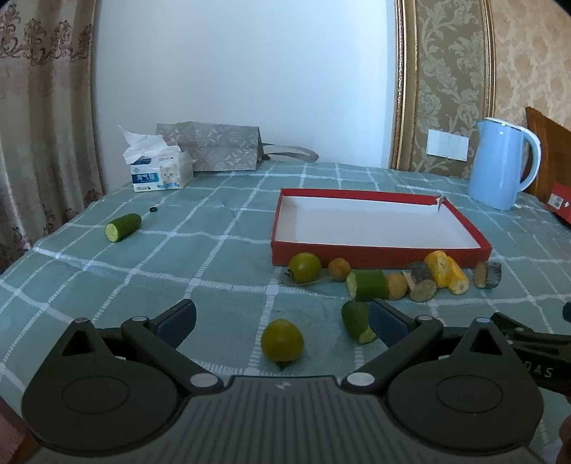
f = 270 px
Operator: Please report the distance between the lens and the spot at pixel (398, 20). I need it in inches. A rough figure will do.
Robot: About 23 inches from the camera.
Operator: Work out how far the spot at pixel (60, 245) is from the camera's viewpoint. I need it in inches. A rough figure will do.
Robot: Approximately 14 inches.
Operator: What's the z-distance of the spot at pixel (108, 181) from the camera, in inches? A rough figure will do.
Robot: It's 42 inches away.
